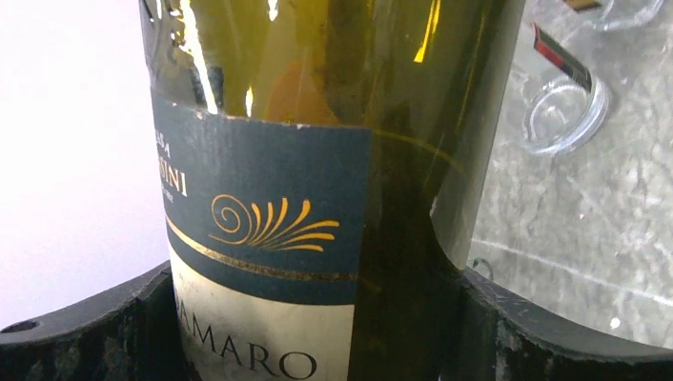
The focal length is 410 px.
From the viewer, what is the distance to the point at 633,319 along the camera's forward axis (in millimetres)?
294

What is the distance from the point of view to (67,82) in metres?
0.611

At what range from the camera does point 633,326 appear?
29.3 cm

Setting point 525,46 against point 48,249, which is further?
point 48,249

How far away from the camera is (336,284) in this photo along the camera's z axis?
0.072 metres

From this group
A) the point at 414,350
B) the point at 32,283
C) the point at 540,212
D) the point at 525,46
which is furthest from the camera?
the point at 32,283

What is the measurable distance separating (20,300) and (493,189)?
1.991ft

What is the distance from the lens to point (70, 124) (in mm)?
599

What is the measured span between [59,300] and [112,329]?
1.894ft

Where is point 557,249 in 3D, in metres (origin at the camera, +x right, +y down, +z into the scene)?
(0.202, 0.054, 0.372)

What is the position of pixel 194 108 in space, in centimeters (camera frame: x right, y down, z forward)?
(-2.2, -1.3, 6.5)

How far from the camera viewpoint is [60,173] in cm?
57.8

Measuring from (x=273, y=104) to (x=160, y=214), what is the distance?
2.046 feet

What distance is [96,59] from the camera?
0.640m

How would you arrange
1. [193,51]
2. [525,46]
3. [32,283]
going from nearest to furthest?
[193,51] → [525,46] → [32,283]

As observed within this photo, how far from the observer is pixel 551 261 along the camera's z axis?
0.371m

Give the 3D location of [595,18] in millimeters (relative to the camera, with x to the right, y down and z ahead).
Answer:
(256, -170, 409)

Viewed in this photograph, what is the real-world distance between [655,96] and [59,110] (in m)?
0.718

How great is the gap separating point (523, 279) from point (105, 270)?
0.539 metres

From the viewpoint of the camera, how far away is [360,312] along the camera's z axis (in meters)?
0.075

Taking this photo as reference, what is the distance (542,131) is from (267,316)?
444 millimetres

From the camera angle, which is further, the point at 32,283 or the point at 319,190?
the point at 32,283

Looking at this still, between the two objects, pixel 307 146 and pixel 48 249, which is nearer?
pixel 307 146
